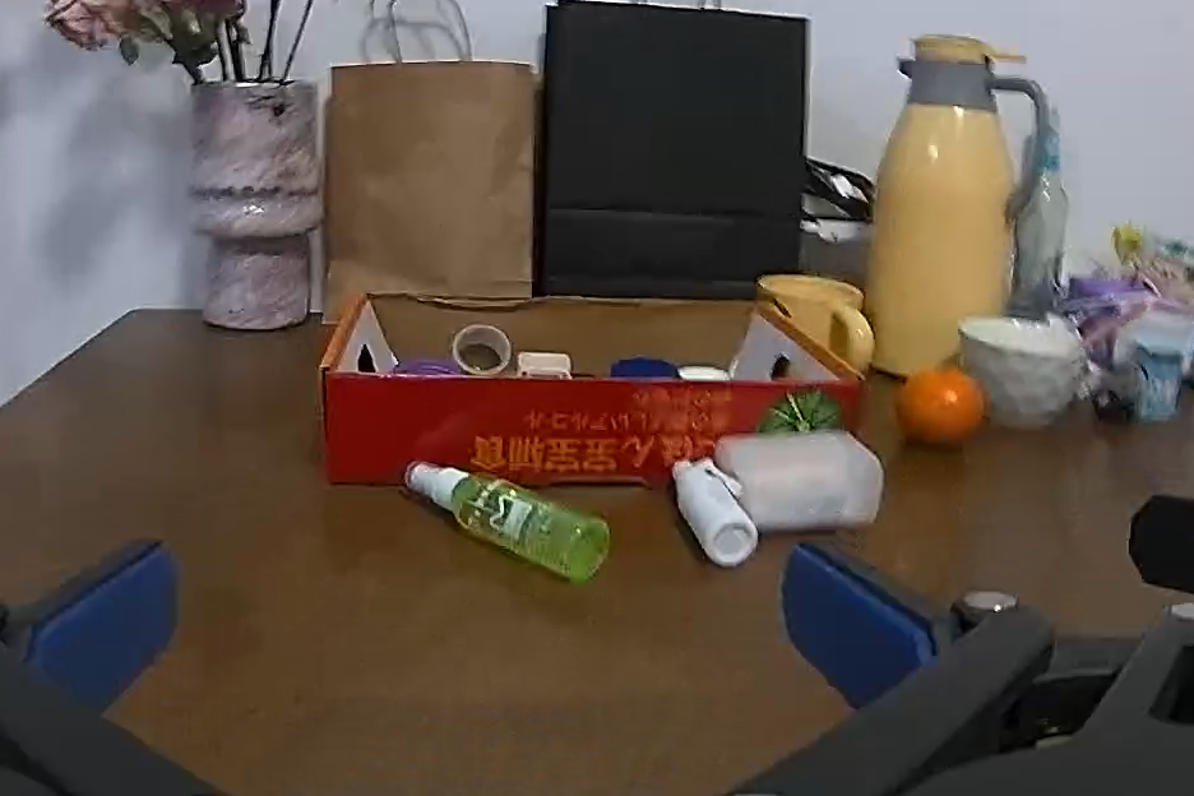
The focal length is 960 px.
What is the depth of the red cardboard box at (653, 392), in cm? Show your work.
Actual span ≈ 32.8 cm
Edge pixels: (321, 388), (861, 395)
Span in pixels = √((861 - 321)² + (395 - 388)²) = 540 px
Distance = focal length × actual span / span in pixels = 960 × 32.8 / 540 = 58.3 cm
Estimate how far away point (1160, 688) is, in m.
0.07
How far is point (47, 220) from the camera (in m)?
1.00
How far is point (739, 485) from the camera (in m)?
0.50
